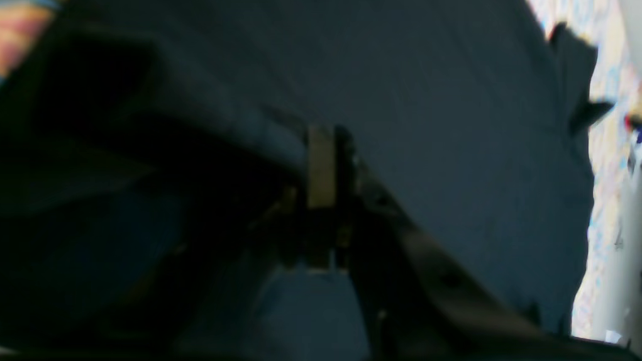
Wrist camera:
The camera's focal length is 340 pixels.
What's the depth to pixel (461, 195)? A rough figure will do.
13 inches
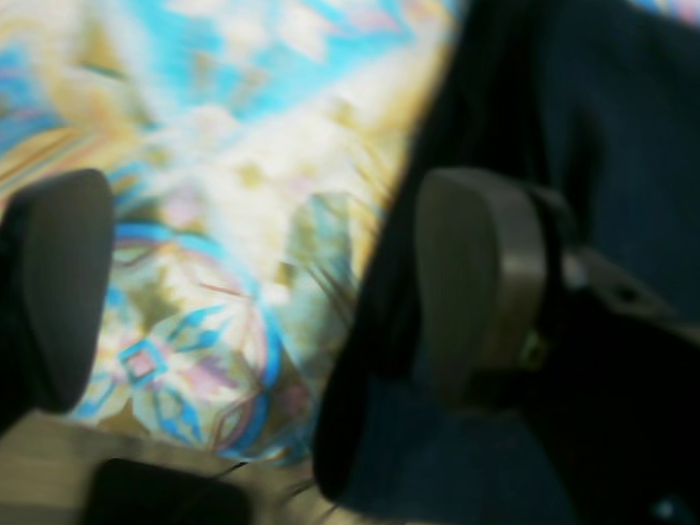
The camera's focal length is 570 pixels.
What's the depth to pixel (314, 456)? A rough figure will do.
7 inches
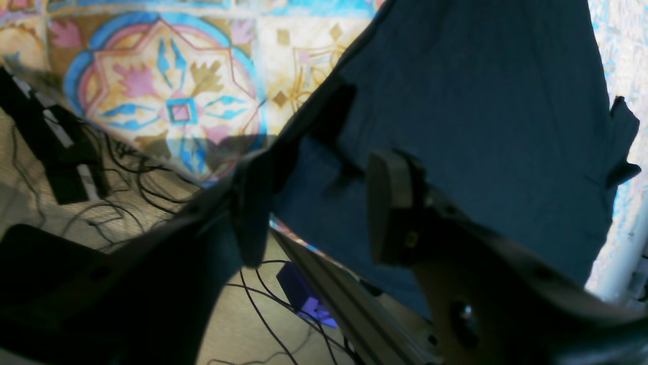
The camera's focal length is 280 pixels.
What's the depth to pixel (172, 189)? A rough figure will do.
33 inches
